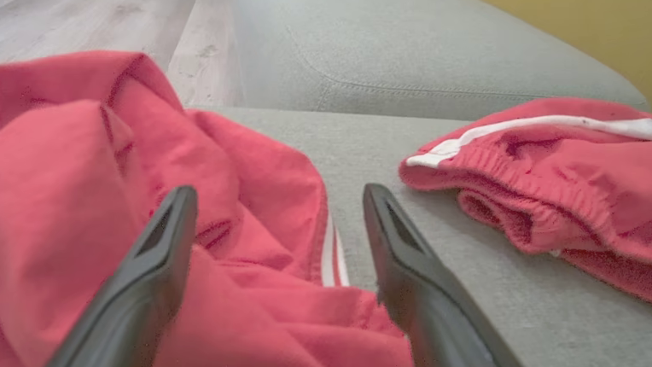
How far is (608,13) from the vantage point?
2.571 ft

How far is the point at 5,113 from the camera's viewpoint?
0.118 m

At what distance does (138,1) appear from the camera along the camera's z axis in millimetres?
1741

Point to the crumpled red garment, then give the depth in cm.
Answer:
[14, 224], 7.9 cm

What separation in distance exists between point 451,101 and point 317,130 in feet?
0.963

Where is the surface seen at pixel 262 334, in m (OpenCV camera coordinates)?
(-0.014, 0.034, 0.094)

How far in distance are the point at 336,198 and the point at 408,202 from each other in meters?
0.039

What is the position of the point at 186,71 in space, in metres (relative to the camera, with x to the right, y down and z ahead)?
(-0.423, -0.343, 1.221)

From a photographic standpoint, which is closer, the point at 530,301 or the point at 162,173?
the point at 162,173

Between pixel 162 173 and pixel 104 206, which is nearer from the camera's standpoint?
pixel 104 206

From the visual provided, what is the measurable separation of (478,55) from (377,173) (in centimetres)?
41.0

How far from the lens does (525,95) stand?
566 mm

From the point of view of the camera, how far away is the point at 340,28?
602mm

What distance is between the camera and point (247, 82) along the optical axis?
0.808 metres

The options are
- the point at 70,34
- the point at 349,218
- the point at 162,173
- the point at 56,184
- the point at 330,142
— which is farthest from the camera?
the point at 70,34

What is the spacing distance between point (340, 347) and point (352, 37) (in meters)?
0.522

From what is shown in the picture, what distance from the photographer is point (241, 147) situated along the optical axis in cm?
17.7

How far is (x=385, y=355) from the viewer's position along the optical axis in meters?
0.108
